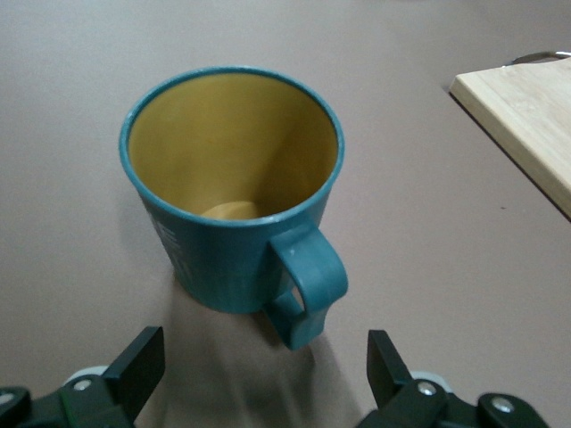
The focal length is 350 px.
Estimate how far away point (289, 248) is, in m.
0.11
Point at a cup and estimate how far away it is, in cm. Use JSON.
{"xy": [224, 224], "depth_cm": 10.6}
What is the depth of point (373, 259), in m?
0.21
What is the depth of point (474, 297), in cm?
20.4
